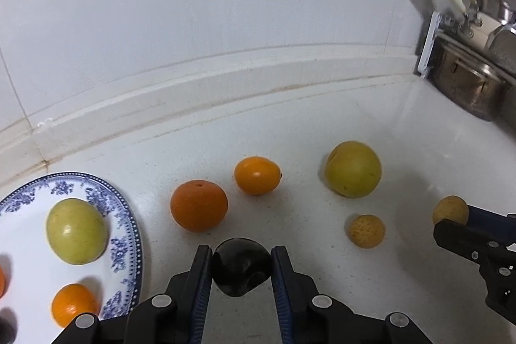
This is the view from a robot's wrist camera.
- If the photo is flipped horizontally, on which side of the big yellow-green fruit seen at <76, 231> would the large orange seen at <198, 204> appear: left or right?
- left
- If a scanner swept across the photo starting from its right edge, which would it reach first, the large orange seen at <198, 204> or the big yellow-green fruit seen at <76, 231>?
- the large orange
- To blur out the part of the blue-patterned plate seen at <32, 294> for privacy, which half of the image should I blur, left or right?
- left
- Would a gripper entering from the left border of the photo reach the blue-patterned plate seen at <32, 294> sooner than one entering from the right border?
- yes
